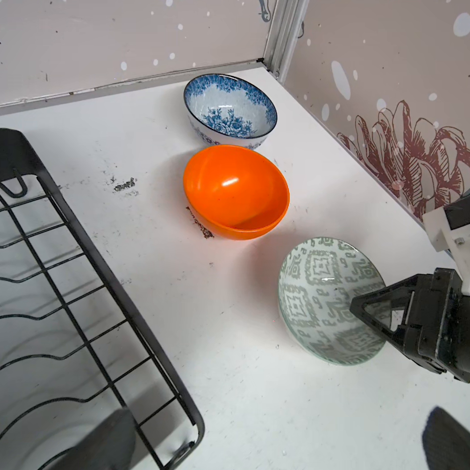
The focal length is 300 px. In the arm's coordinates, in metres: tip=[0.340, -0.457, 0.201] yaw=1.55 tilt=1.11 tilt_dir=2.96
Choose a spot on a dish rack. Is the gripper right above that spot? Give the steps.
Dish rack: pixel (3, 342)
Where the gripper would land: (205, 456)
Error right in the picture ≈ -0.165 m
Error up in the picture ≈ 0.068 m
Picture right, in the arm's axes = (cos(yaw), sin(yaw)) = (cos(1.55), sin(1.55)) = (0.021, 1.000)
Picture up, in the arm's axes = (-sin(yaw), cos(yaw)) = (-1.000, 0.021)
Move = error right · picture right + error up · picture up = -0.165 · (0.021, 1.000) + 0.068 · (-1.000, 0.021) = (-0.071, -0.164) m
New position = tip + move = (0.340, -0.457) + (-0.071, -0.164) = (0.269, -0.621) m
Distance to move = √((-0.071)² + (-0.164)²) = 0.179 m
Lined up (within 0.02 m)? 0.179 ≥ 0.02, so no
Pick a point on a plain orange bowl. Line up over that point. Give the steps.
Plain orange bowl: pixel (235, 185)
Where the gripper would land: (205, 456)
Error right in the picture ≈ -0.003 m
Error up in the picture ≈ 0.252 m
Picture right, in the arm's axes = (cos(yaw), sin(yaw)) = (cos(1.55), sin(1.55)) = (0.021, 1.000)
Picture up, in the arm's axes = (-sin(yaw), cos(yaw)) = (-1.000, 0.021)
Move = error right · picture right + error up · picture up = -0.003 · (0.021, 1.000) + 0.252 · (-1.000, 0.021) = (-0.252, 0.002) m
New position = tip + move = (0.340, -0.457) + (-0.252, 0.002) = (0.088, -0.455) m
Distance to move = √((-0.252)² + 0.002²) = 0.252 m
Lined up to begin with (within 0.02 m)? 0.252 ≥ 0.02, so no
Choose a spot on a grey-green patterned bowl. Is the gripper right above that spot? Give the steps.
Grey-green patterned bowl: pixel (327, 272)
Where the gripper would land: (205, 456)
Error right in the picture ≈ 0.110 m
Error up in the picture ≈ 0.163 m
Picture right, in the arm's axes = (cos(yaw), sin(yaw)) = (cos(1.55), sin(1.55)) = (0.021, 1.000)
Picture up, in the arm's axes = (-sin(yaw), cos(yaw)) = (-1.000, 0.021)
Move = error right · picture right + error up · picture up = 0.110 · (0.021, 1.000) + 0.163 · (-1.000, 0.021) = (-0.161, 0.113) m
New position = tip + move = (0.340, -0.457) + (-0.161, 0.113) = (0.179, -0.344) m
Distance to move = √((-0.161)² + 0.113²) = 0.197 m
Lined up (within 0.02 m)? 0.197 ≥ 0.02, so no
